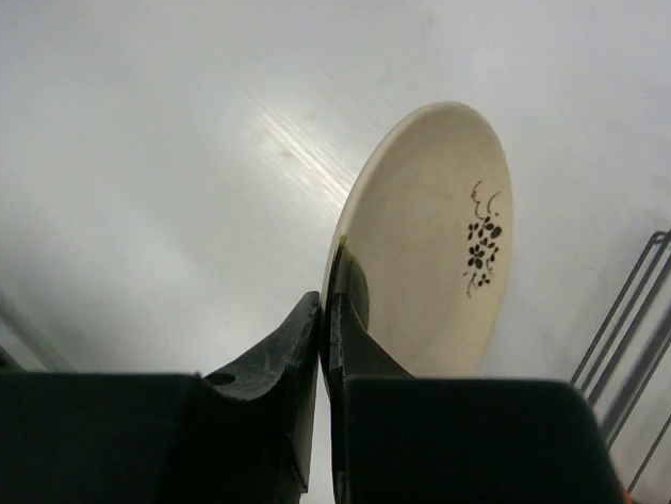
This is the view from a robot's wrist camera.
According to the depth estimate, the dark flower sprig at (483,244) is 21.6 cm from the camera.
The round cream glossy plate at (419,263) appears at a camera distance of 19.2 cm.
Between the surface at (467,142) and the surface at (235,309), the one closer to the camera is the surface at (467,142).
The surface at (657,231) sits 33.6 cm from the camera.
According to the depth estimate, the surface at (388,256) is 17.6 cm from the camera.
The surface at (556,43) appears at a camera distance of 34.4 cm.
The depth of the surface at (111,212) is 38.2 cm.
